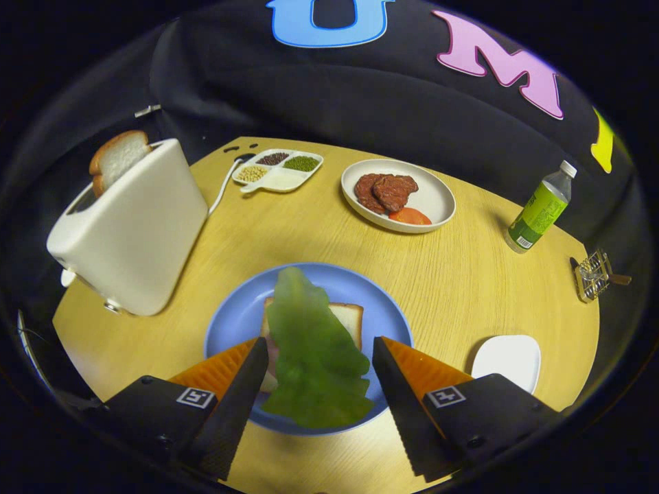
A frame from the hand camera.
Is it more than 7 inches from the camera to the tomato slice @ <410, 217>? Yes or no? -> yes
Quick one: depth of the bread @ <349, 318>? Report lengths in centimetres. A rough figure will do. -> Looks like 21 centimetres.
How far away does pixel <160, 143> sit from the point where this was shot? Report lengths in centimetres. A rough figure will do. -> Roughly 20 centimetres from the viewpoint.
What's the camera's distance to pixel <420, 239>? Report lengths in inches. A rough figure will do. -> Maybe 13 inches.
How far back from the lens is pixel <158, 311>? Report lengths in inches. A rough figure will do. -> Around 8 inches.
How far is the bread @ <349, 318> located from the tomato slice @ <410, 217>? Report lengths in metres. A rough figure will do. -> ~0.22 metres
